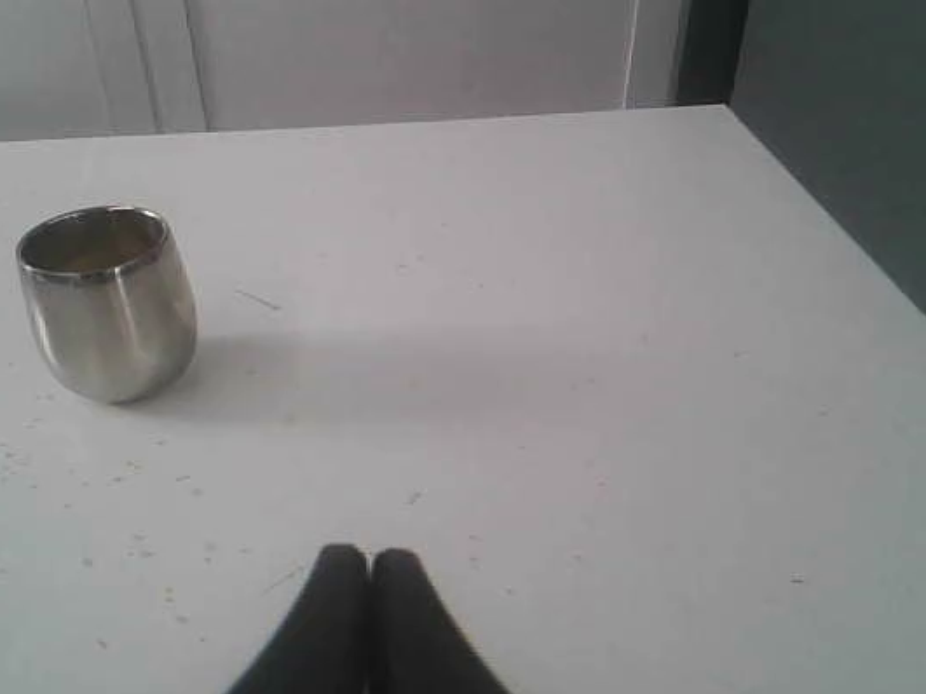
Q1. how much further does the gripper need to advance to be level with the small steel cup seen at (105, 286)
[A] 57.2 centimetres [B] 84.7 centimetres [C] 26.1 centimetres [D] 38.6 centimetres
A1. C

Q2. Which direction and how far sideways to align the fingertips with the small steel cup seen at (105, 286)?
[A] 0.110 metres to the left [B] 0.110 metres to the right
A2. A

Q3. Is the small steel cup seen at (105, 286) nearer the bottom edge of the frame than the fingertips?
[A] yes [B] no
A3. B

